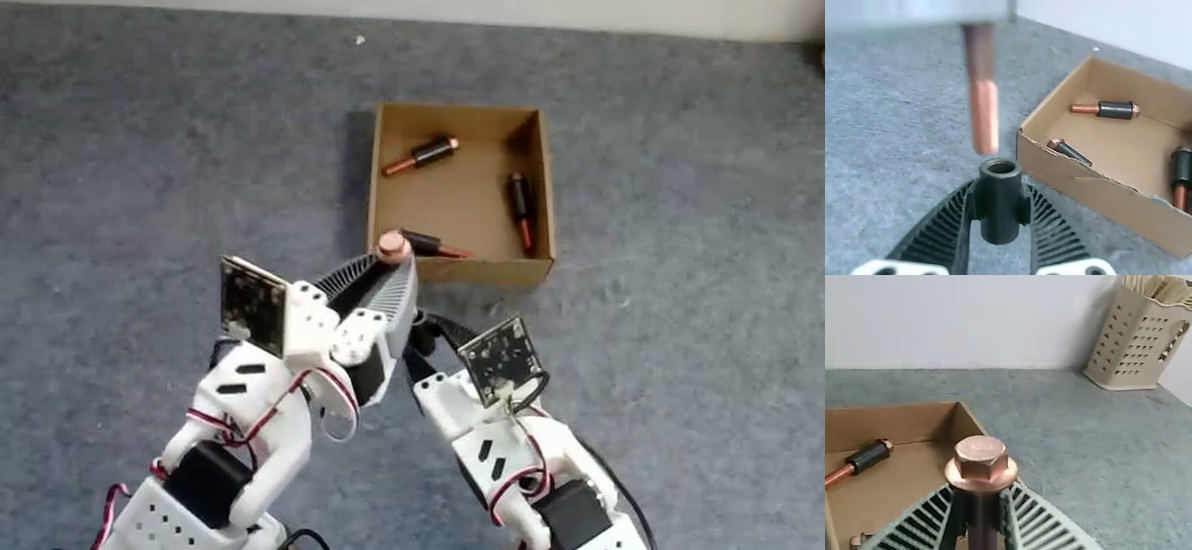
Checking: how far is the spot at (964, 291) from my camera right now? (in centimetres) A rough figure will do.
Approx. 49 cm
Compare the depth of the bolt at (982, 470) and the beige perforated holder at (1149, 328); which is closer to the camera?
The bolt
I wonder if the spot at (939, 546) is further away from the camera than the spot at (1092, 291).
No
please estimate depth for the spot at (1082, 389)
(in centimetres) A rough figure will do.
Approx. 63 cm
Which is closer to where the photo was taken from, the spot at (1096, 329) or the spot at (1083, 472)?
The spot at (1083, 472)
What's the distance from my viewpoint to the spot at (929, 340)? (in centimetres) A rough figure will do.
Approx. 51 cm
